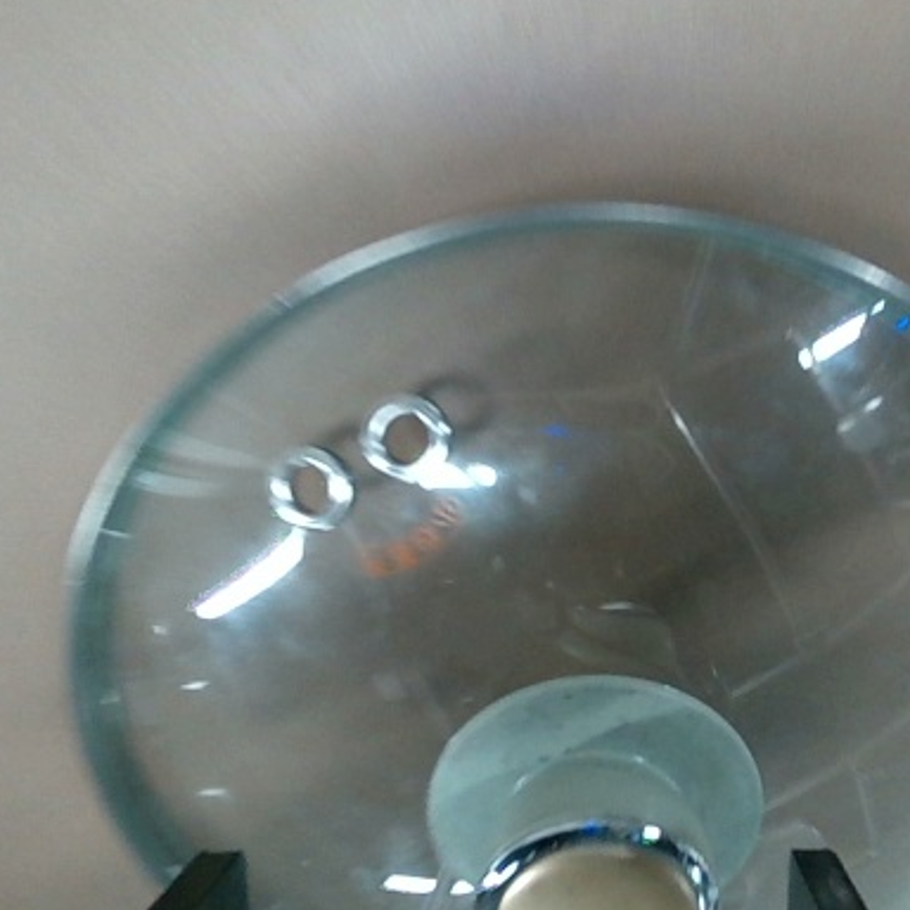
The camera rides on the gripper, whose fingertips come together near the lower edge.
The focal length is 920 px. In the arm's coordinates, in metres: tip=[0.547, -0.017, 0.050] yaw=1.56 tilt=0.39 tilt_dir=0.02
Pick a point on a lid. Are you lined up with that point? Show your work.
Lid: pixel (657, 465)
Where the gripper would land: (521, 871)
Offset right in the image: about 0.029 m
Offset up in the image: about 0.054 m
Image right, in the arm's axes = (cos(yaw), sin(yaw)) = (cos(1.56), sin(1.56)) = (0.011, 1.000)
Image up, in the arm's axes = (-sin(yaw), cos(yaw)) = (-1.000, 0.011)
Move = offset right * image right + offset up * image up = 0.029 * (0.011, 1.000) + 0.054 * (-1.000, 0.011) = (-0.054, 0.030) m
New position = tip + move = (0.547, -0.017) + (-0.054, 0.030) = (0.493, 0.013) m
Length of the move = sqrt((-0.054)^2 + 0.030^2) = 0.062 m
Lined up (within 0.02 m)? 0.062 >= 0.02, so no
